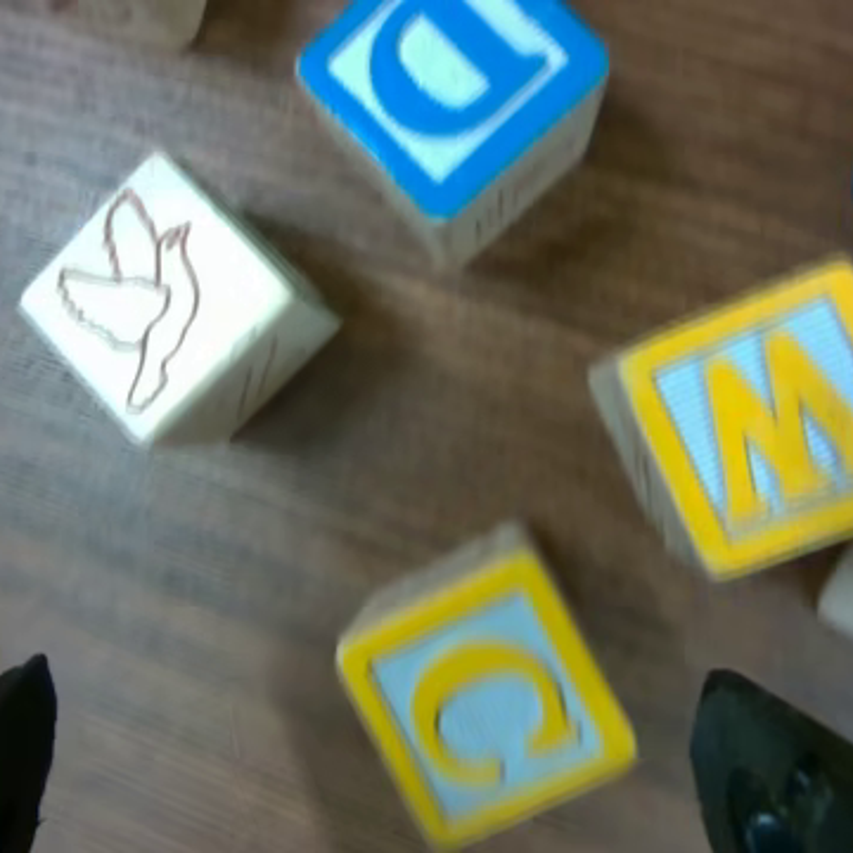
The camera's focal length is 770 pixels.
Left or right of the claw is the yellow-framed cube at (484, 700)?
Right, I think.
